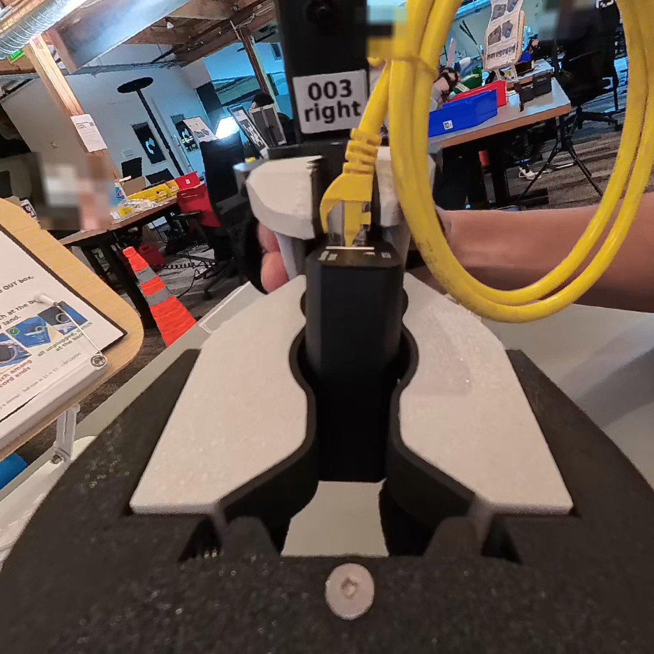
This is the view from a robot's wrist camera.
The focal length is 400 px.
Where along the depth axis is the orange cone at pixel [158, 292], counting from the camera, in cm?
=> 202.1 cm
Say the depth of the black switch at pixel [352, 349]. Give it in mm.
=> 85 mm
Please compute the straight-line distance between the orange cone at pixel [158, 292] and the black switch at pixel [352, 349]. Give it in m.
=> 2.104 m
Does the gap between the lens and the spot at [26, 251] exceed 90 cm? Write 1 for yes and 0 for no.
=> 0
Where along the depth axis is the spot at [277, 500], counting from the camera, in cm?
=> 7.2 cm
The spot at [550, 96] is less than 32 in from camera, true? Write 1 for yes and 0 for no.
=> 0
